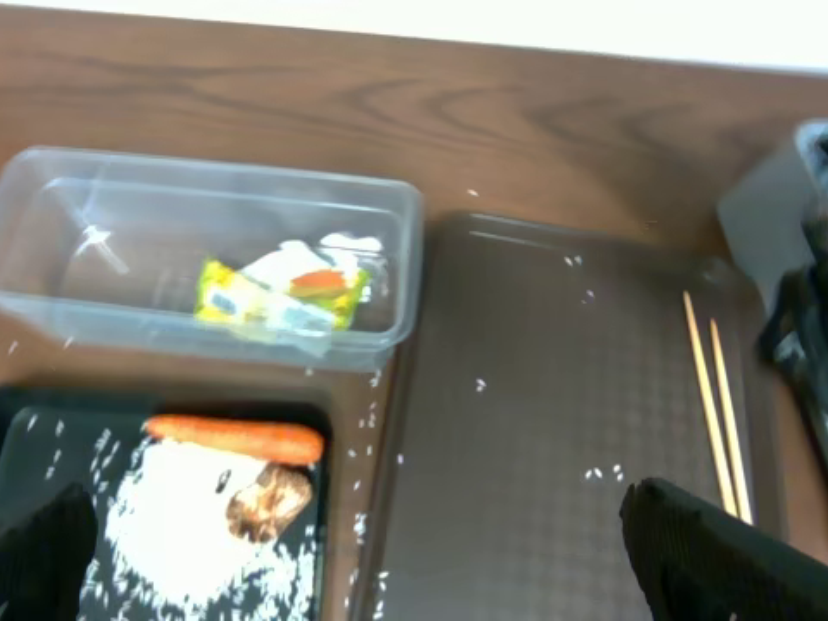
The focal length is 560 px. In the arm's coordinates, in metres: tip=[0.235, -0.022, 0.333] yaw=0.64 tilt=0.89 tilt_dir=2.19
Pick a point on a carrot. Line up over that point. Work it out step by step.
Carrot: pixel (283, 442)
Where the gripper would land: (344, 556)
Error right in the image ≈ -0.047 m
Error up in the image ≈ 0.076 m
Image right, in the arm's axes = (cos(yaw), sin(yaw)) = (cos(0.64), sin(0.64)) = (0.802, 0.597)
Image up, in the arm's axes = (-sin(yaw), cos(yaw)) = (-0.597, 0.802)
Move = error right × image right + error up × image up = -0.047 × (0.802, 0.597) + 0.076 × (-0.597, 0.802) = (-0.083, 0.033) m
Target = tip + move = (0.235, -0.022) + (-0.083, 0.033) = (0.152, 0.011) m
Length of the move = √((-0.083)² + 0.033²) = 0.089 m
Lined up before the move (within 0.02 m)? 0.089 ≥ 0.02, so no
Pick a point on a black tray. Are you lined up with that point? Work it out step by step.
Black tray: pixel (0, 482)
Where the gripper would land: (344, 556)
Error right in the image ≈ -0.260 m
Error up in the image ≈ 0.048 m
Image right, in the arm's axes = (cos(yaw), sin(yaw)) = (cos(0.64), sin(0.64)) = (0.802, 0.597)
Image up, in the arm's axes = (-sin(yaw), cos(yaw)) = (-0.597, 0.802)
Move = error right × image right + error up × image up = -0.260 × (0.802, 0.597) + 0.048 × (-0.597, 0.802) = (-0.237, -0.117) m
Target = tip + move = (0.235, -0.022) + (-0.237, -0.117) = (-0.002, -0.139) m
Length of the move = √((-0.237)² + (-0.117)²) = 0.264 m
Lined up (within 0.02 m)? 0.264 ≥ 0.02, so no
